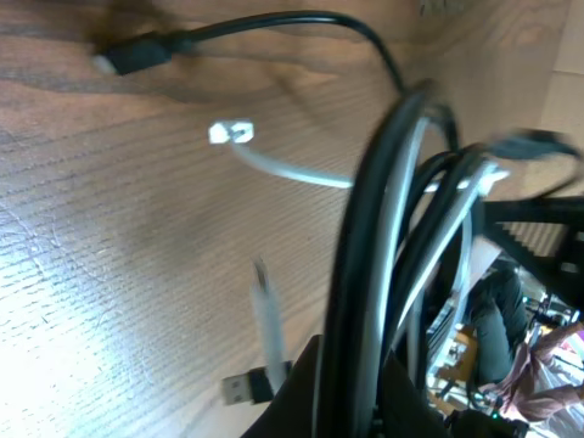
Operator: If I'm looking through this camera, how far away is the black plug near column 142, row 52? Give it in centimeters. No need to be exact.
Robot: 16
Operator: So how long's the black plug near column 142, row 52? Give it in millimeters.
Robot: 39
